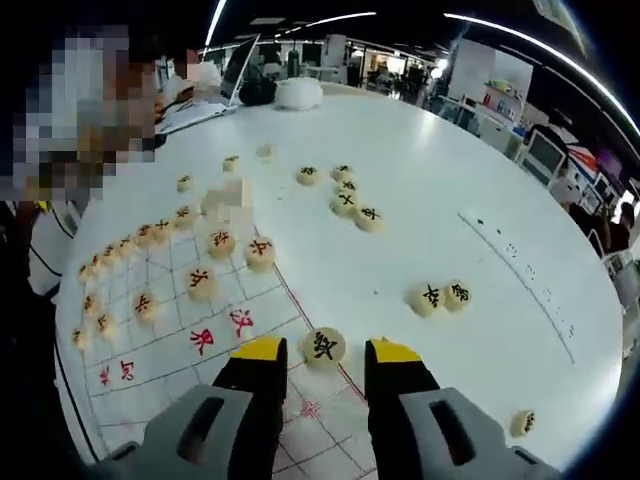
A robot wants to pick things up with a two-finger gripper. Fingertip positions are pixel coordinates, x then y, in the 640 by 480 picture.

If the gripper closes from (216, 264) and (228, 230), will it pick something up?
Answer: Yes

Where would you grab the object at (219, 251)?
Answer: [[199, 258], [245, 235]]

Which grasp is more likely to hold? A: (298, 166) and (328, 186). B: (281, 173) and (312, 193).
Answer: A

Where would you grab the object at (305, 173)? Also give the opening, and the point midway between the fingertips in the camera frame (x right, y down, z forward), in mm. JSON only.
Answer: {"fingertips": [[299, 165], [321, 191]], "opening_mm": 67, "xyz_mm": [-21, -79, 253]}

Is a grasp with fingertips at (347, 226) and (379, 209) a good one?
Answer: Yes

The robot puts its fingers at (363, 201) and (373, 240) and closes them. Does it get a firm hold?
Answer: No

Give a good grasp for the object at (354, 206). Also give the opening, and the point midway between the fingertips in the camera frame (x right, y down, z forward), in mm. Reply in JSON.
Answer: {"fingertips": [[330, 211], [361, 190]], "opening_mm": 55, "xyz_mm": [22, -45, 226]}

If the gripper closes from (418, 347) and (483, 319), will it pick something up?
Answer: No

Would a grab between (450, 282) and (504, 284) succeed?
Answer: No

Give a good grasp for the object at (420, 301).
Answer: [[401, 298], [476, 298]]

